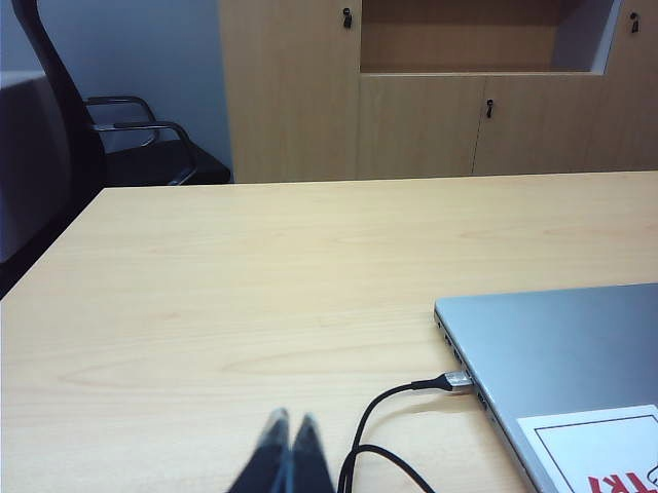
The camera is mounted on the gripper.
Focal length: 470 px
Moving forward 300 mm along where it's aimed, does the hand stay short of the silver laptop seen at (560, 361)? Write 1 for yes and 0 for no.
0
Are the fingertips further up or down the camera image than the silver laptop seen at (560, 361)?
down
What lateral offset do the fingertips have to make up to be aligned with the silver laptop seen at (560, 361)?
16.1 cm right
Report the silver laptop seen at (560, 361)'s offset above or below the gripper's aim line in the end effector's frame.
14.6 cm down
